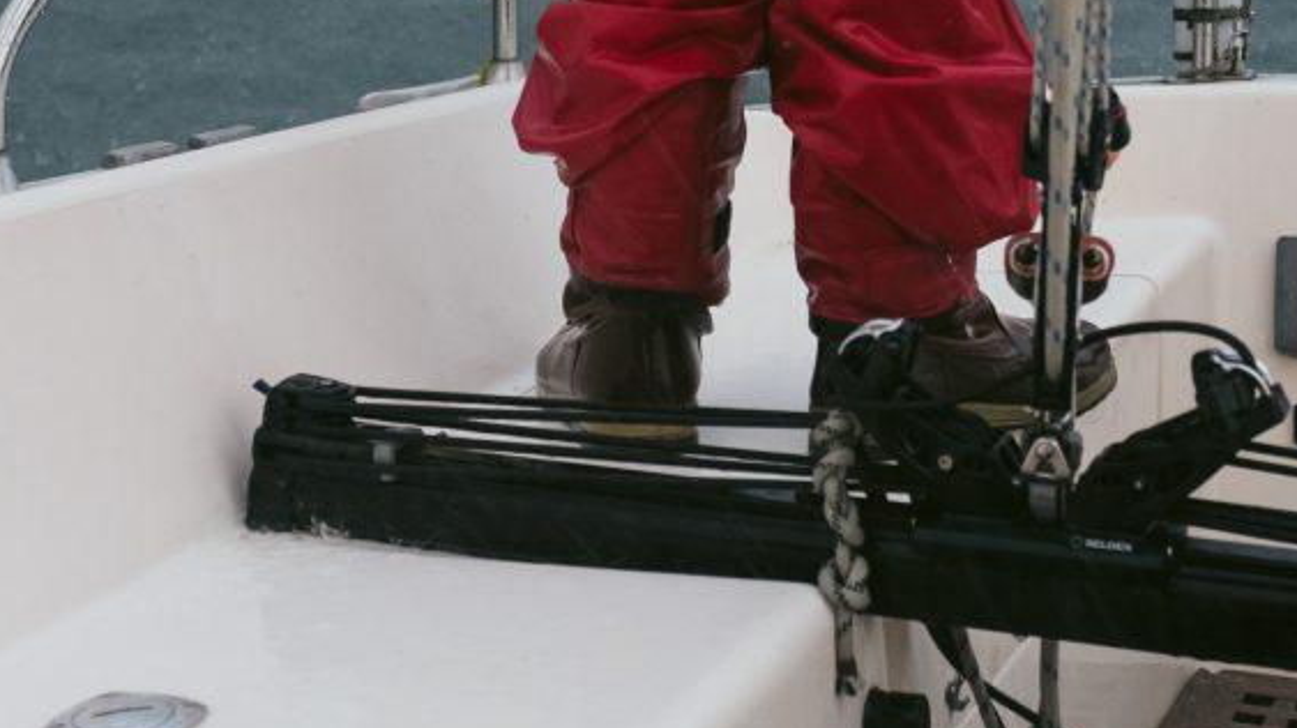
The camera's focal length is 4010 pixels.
Give me the range from the camera to the spot at pixel (457,496). Reply in plain English. Answer: The camera is separated from the spot at pixel (457,496) by 2.88 metres.
Less than 1.5 metres from the camera: is that where the brown leather boot at pixel (966,362) is? Answer: No
How far back from the lens is the spot at pixel (593,44)? Reply in plain English. Answer: From where the picture was taken, the spot at pixel (593,44) is about 2.96 metres away.
Can you estimate how far the spot at pixel (457,496) is from the spot at pixel (593,44)? Reply in plain English. Answer: As the crow flies, the spot at pixel (593,44) to the spot at pixel (457,496) is 0.35 metres.
Quick one: depth of the spot at pixel (123,296)? Reply in plain English. Answer: In camera coordinates, the spot at pixel (123,296) has a depth of 3.02 metres.
From where this photo was taken, how far away is the spot at pixel (618,480)? Reply in plain English. Answer: Looking through the camera, the spot at pixel (618,480) is about 2.85 metres away.
